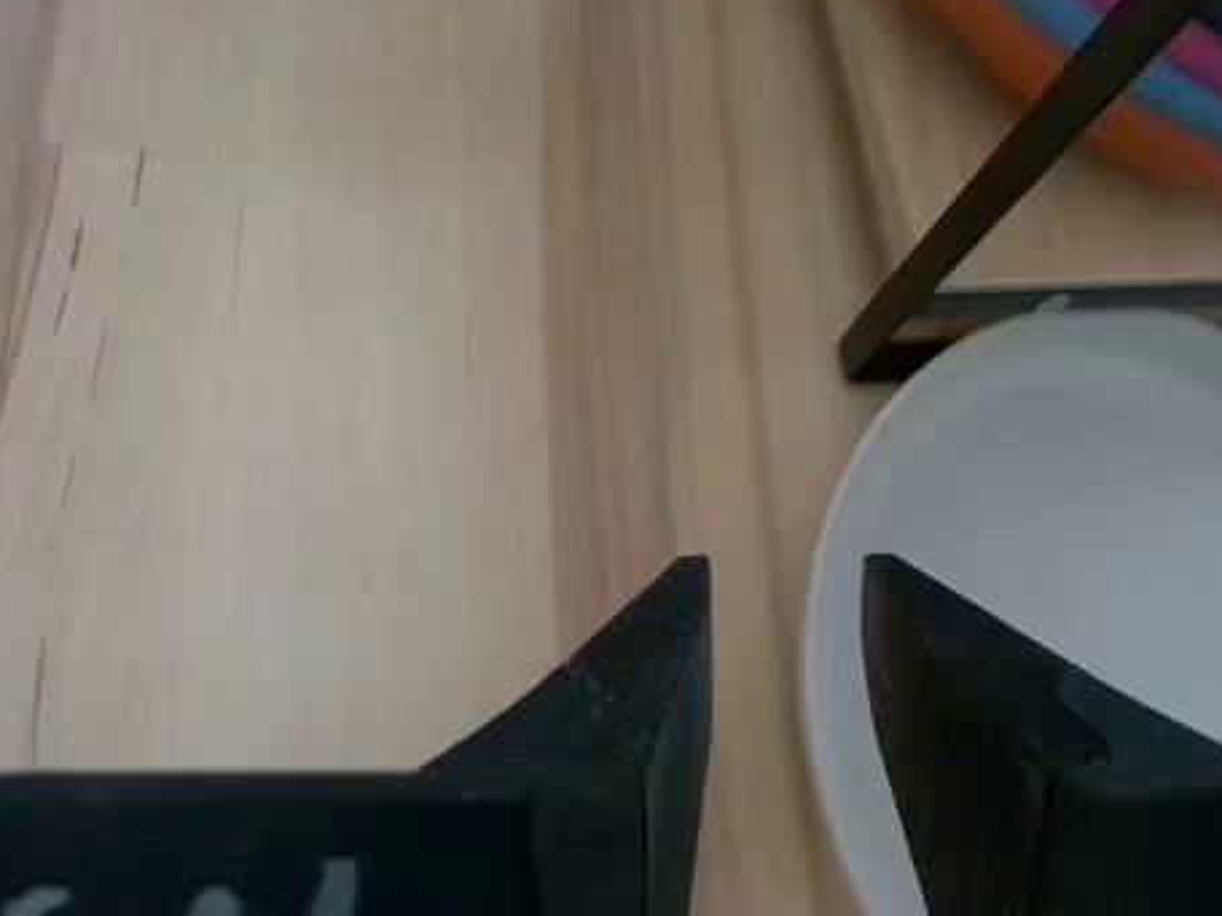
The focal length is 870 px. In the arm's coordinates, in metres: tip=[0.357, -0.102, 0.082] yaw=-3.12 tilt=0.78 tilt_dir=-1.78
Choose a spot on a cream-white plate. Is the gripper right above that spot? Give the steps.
Cream-white plate: at (1150, 594)
Spot straight below the gripper: (675, 676)
Offset right in the picture ≈ 0.124 m
Offset up in the picture ≈ 0.023 m
Picture right, in the arm's axes = (cos(yaw), sin(yaw)) = (cos(-3.12), sin(-3.12)) = (-1.000, -0.022)
Picture up, in the arm's axes = (-sin(yaw), cos(yaw)) = (0.022, -1.000)
Move = offset right × picture right + offset up × picture up = 0.124 × (-1.000, -0.022) + 0.023 × (0.022, -1.000) = (-0.123, -0.026) m
Target = tip + move = (0.357, -0.102) + (-0.123, -0.026) = (0.234, -0.128) m
Length of the move = √((-0.123)² + (-0.026)²) = 0.126 m
Lined up (within 0.02 m)? 0.126 ≥ 0.02, so no
